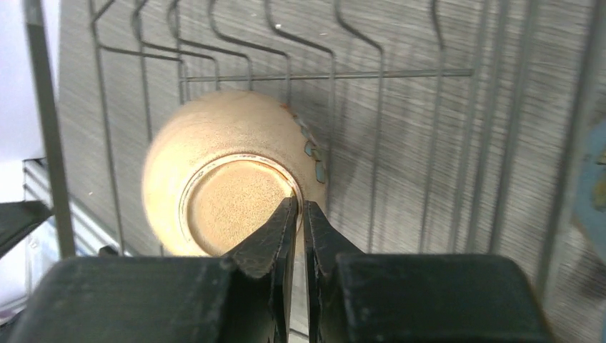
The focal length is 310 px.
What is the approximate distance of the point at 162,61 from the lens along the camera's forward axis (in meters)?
0.283

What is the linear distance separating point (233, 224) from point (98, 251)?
14.32 inches

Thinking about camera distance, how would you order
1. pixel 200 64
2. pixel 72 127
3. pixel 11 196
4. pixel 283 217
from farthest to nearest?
1. pixel 11 196
2. pixel 72 127
3. pixel 200 64
4. pixel 283 217

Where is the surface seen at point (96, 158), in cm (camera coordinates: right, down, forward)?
(-25.0, -1.6, 36.8)

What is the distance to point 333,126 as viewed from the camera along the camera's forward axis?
0.215 meters

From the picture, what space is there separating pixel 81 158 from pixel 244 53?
28.9 cm

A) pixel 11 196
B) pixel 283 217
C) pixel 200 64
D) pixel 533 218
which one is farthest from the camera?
pixel 11 196

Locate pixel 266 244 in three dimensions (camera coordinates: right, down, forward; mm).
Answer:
(-11, 21, 89)

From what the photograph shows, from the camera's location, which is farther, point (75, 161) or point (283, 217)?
point (75, 161)

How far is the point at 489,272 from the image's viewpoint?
3.3cm

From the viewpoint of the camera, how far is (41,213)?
180 millimetres

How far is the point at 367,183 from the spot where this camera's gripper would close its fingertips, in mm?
77

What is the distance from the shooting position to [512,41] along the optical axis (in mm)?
158

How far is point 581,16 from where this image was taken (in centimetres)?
14.4

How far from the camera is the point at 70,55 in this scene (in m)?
0.354

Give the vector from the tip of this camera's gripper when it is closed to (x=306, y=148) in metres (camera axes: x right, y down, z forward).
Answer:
(0.004, -0.029, 0.010)

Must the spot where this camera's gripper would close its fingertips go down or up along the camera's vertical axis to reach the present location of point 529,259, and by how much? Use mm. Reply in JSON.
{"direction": "down", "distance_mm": 32}

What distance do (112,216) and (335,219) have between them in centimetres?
29.9

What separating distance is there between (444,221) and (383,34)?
0.396 feet

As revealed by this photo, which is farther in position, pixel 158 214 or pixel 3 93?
pixel 3 93

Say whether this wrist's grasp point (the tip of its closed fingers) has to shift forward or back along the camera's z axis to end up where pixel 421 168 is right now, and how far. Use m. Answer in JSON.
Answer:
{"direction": "forward", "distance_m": 0.042}

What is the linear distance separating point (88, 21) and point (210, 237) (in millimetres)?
320

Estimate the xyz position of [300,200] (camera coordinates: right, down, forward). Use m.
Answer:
(-0.002, 0.013, 0.148)

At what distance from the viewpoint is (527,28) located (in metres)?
0.154

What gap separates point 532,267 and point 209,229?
17.8 cm

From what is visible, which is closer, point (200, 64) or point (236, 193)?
point (236, 193)

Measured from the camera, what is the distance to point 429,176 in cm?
19.0
